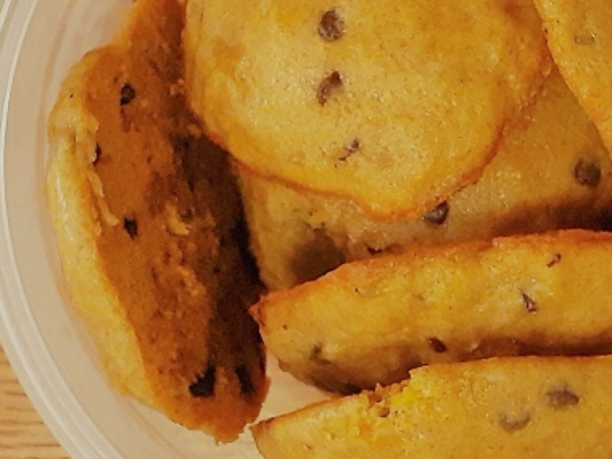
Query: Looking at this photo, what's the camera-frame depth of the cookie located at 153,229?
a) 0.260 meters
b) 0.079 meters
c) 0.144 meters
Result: a)
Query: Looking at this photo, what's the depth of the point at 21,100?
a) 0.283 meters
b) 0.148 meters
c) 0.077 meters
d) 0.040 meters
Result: a)
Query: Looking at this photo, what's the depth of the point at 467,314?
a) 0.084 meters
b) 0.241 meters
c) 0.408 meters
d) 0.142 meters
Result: b)
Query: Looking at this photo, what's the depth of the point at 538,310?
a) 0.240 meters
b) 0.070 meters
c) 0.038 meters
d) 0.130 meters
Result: a)
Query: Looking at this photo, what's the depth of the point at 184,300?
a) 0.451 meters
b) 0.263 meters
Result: b)
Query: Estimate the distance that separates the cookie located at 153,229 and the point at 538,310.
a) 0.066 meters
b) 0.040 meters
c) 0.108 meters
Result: a)
